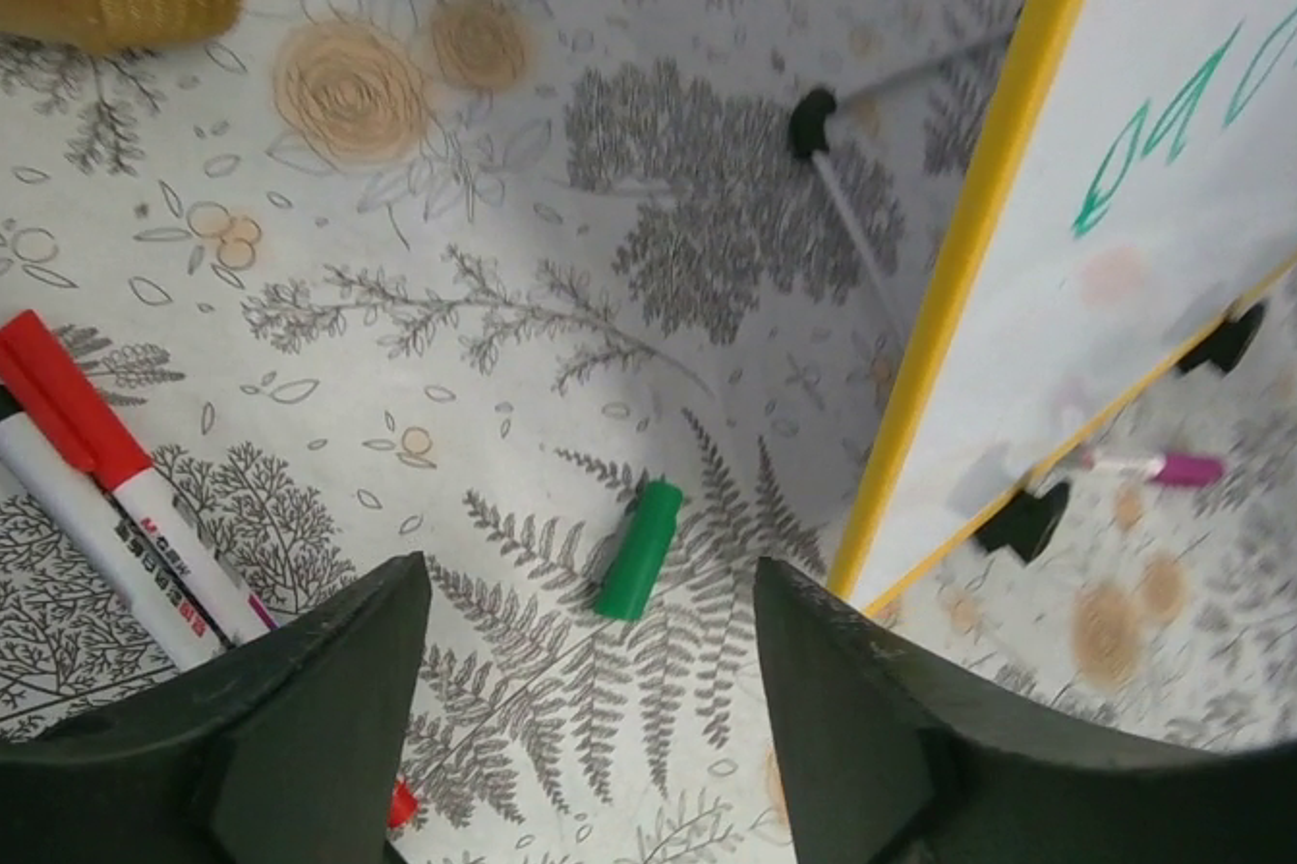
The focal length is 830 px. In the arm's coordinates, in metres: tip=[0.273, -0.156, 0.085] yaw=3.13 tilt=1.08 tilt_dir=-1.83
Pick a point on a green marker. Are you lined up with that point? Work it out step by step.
Green marker: pixel (633, 575)
Where the gripper would land if it went straight down: (467, 585)
Error right in the picture ≈ 0.044 m
Error up in the picture ≈ 0.004 m
Picture right, in the arm's axes = (cos(yaw), sin(yaw)) = (cos(3.13), sin(3.13)) = (-1.000, 0.012)
Picture up, in the arm's axes = (-sin(yaw), cos(yaw)) = (-0.012, -1.000)
Move = error right × picture right + error up × picture up = 0.044 × (-1.000, 0.012) + 0.004 × (-0.012, -1.000) = (-0.044, -0.003) m
Target = tip + move = (0.273, -0.156) + (-0.044, -0.003) = (0.229, -0.159) m
Length of the move = √((-0.044)² + (-0.003)²) = 0.044 m
Lined up (within 0.02 m)? 0.044 ≥ 0.02, so no
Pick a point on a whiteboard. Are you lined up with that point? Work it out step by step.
Whiteboard: pixel (1224, 107)
Where the gripper would land if it went straight down: (467, 585)
Error right in the picture ≈ 0.136 m
Error up in the picture ≈ 0.106 m
Picture right, in the arm's axes = (cos(yaw), sin(yaw)) = (cos(3.13), sin(3.13)) = (-1.000, 0.012)
Picture up, in the arm's axes = (-sin(yaw), cos(yaw)) = (-0.012, -1.000)
Move = error right × picture right + error up × picture up = 0.136 × (-1.000, 0.012) + 0.106 × (-0.012, -1.000) = (-0.137, -0.104) m
Target = tip + move = (0.273, -0.156) + (-0.137, -0.104) = (0.136, -0.260) m
Length of the move = √((-0.137)² + (-0.104)²) = 0.172 m
Lined up (within 0.02 m)? 0.172 ≥ 0.02, so no
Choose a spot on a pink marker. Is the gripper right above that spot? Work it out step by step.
Pink marker: pixel (1166, 468)
Where the gripper would land if it went straight down: (467, 585)
Error right in the picture ≈ 0.289 m
Error up in the picture ≈ 0.050 m
Picture right, in the arm's axes = (cos(yaw), sin(yaw)) = (cos(3.13), sin(3.13)) = (-1.000, 0.012)
Picture up, in the arm's axes = (-sin(yaw), cos(yaw)) = (-0.012, -1.000)
Move = error right × picture right + error up × picture up = 0.289 × (-1.000, 0.012) + 0.050 × (-0.012, -1.000) = (-0.290, -0.047) m
Target = tip + move = (0.273, -0.156) + (-0.290, -0.047) = (-0.017, -0.203) m
Length of the move = √((-0.290)² + (-0.047)²) = 0.294 m
Lined up (within 0.02 m)? 0.294 ≥ 0.02, so no
